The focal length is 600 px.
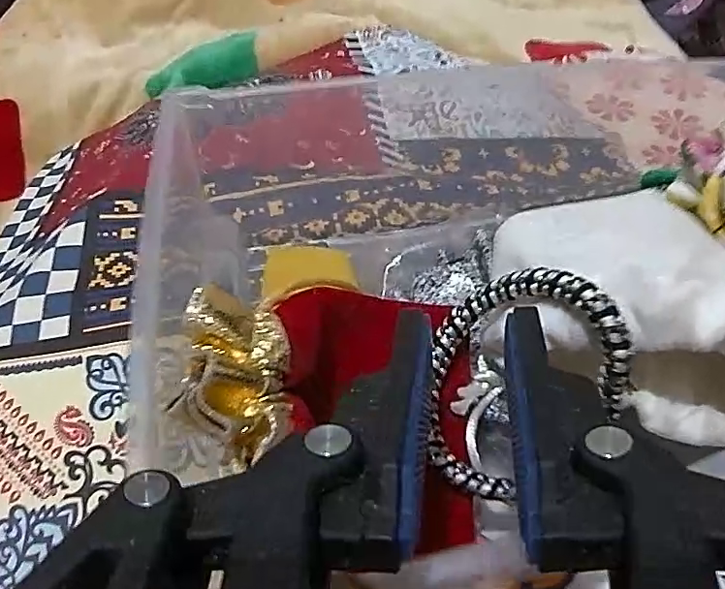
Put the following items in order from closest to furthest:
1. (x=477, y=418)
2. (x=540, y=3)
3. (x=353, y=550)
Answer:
(x=353, y=550)
(x=477, y=418)
(x=540, y=3)

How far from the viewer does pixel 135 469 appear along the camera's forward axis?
0.11m

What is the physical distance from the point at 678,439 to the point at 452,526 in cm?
6.1

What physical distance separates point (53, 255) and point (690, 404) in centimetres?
25.5

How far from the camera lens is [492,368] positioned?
15.9 centimetres

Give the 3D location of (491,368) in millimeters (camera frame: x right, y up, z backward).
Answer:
(34, -21, -159)

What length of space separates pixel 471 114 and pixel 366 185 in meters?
0.05

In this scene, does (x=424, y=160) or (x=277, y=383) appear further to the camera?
(x=424, y=160)

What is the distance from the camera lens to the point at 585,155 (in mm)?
231

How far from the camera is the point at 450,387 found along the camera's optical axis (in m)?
0.16

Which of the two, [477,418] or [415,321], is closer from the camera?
[415,321]

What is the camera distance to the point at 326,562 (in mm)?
73

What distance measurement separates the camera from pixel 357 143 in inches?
8.20

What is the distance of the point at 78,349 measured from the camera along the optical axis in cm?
21.3

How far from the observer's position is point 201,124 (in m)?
0.19

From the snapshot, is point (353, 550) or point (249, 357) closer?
point (353, 550)

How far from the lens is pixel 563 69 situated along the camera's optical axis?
0.20 meters

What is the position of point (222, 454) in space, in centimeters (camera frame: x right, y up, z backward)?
(-3.1, -3.6, -12.6)

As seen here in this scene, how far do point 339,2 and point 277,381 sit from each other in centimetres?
41.9

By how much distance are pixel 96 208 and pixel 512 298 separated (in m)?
0.21

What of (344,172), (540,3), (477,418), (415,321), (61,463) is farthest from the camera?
(540,3)

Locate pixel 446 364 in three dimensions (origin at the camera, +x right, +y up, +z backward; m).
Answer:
(0.022, -0.019, -0.156)

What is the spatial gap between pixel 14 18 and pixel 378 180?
53.1cm
